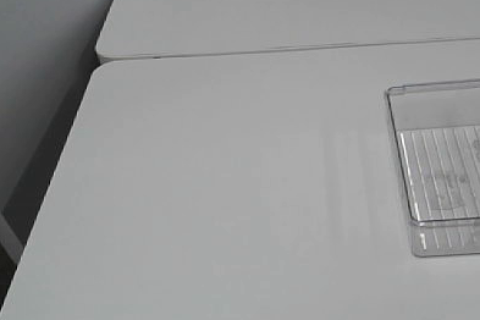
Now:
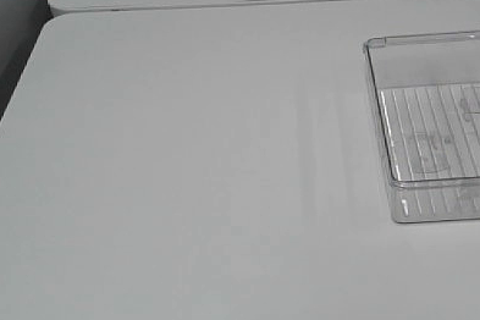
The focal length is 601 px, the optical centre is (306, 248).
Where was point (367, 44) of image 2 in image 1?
[387, 92]
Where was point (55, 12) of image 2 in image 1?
[102, 60]
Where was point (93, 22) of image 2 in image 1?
[137, 69]
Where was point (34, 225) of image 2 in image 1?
[91, 258]
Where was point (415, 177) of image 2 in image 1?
[433, 215]
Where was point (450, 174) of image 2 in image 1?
[464, 211]
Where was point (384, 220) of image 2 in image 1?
[403, 252]
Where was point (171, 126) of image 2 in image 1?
[210, 166]
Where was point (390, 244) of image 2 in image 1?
[410, 276]
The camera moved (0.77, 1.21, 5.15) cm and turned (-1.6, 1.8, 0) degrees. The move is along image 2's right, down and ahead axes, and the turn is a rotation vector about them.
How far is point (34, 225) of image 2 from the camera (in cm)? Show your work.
Same point in image 1: (91, 258)
Lens distortion: small
With the camera's turn undone = (91, 258) rotated by (1.6, -1.8, 0) degrees = (69, 241)
Disparity in x = 69 - 34 = 35 px
Pixels from centre = 69 - 306 = -237 px
Depth = (focal length × move right - pixels from centre × move ahead) / disparity = (601 × 0.77 - (-237) × 5.15) / 35 = (462.77 - (-1220.55)) / 35 = 1683.32 / 35 = 48.1 cm
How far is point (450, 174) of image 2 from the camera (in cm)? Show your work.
Same point in image 1: (464, 211)
Lens distortion: small
With the camera's turn undone = (464, 211) rotated by (1.6, -1.8, 0) degrees = (444, 194)
Disparity in y = 194 - 174 = 20 px
Pixels from centre = 194 - 248 = -54 px
Depth = (focal length × move down - pixels from centre × move ahead) / disparity = (601 × 1.21 - (-54) × 5.15) / 20 = (727.21 - (-278.1)) / 20 = 1005.31 / 20 = 50.3 cm
